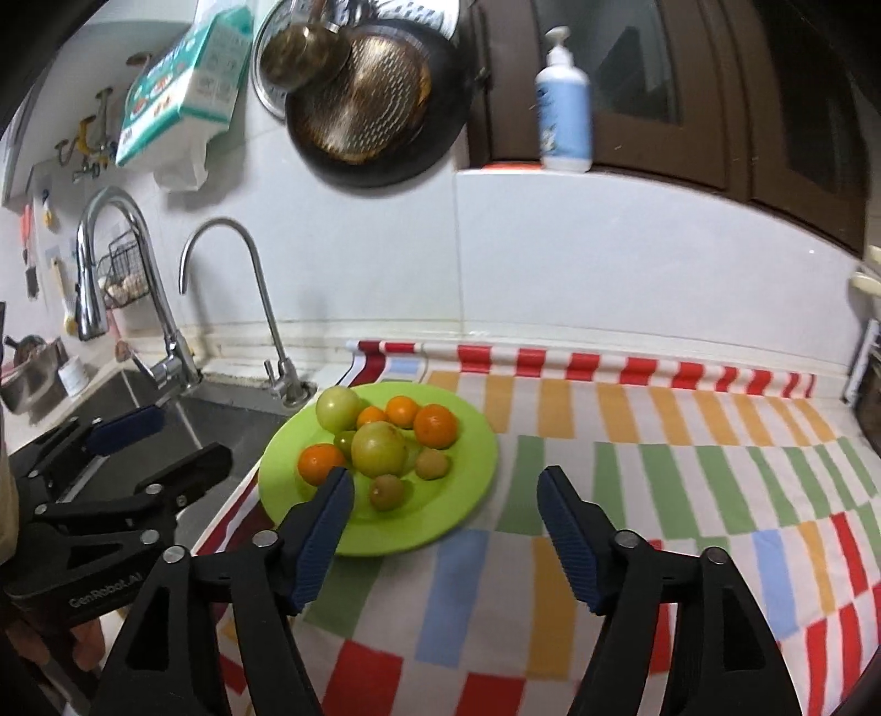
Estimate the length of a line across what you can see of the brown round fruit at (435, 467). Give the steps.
True size ≈ 2.8 cm
Opposite edges: (417, 458), (447, 473)
Apparent size = √((447 - 417)² + (473 - 458)²) = 34 px
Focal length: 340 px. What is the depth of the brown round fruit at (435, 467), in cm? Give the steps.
Distance from the camera = focal length · true size / apparent size = 340 · 2.8 / 34 = 28.0 cm
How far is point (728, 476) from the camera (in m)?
0.239
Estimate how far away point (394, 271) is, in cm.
40.8
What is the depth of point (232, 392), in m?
0.465
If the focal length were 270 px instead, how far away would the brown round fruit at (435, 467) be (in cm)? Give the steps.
Distance from the camera = focal length · true size / apparent size = 270 · 2.8 / 34 = 22.2 cm
